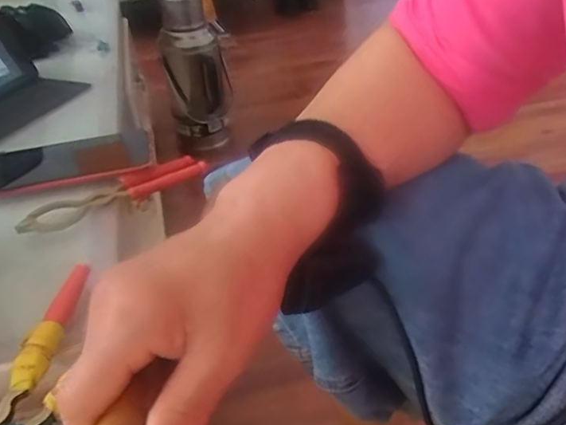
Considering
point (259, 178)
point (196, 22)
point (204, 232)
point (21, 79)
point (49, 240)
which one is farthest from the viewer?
point (196, 22)

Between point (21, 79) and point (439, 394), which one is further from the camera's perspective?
point (21, 79)

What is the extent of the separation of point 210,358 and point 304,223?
0.266 ft

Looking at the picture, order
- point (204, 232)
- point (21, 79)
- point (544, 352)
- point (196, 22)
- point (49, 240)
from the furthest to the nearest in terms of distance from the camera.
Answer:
point (196, 22) → point (21, 79) → point (49, 240) → point (544, 352) → point (204, 232)

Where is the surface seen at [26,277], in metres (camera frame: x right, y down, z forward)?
(-0.195, 0.049, 0.400)

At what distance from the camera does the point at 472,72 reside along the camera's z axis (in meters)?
0.31

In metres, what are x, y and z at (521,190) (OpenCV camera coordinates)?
(0.168, -0.016, 0.366)

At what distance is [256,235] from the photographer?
0.24 m

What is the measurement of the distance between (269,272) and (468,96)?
0.18 metres

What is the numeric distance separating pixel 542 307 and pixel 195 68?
1263mm

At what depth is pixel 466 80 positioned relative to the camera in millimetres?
314

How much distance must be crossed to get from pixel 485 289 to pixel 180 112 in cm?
125.6

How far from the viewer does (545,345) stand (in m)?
0.34

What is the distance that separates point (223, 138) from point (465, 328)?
1285mm

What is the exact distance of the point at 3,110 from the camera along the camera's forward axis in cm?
67.8

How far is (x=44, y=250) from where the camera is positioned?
410 mm

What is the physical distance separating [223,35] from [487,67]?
2.16 m

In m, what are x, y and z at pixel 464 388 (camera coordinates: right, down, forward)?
(0.125, 0.121, 0.357)

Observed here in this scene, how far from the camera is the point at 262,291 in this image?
228mm

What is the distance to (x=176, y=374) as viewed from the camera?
0.21 metres

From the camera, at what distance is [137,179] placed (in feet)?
1.57

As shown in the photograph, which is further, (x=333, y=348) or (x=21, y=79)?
(x=21, y=79)

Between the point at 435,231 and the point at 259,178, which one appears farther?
the point at 435,231
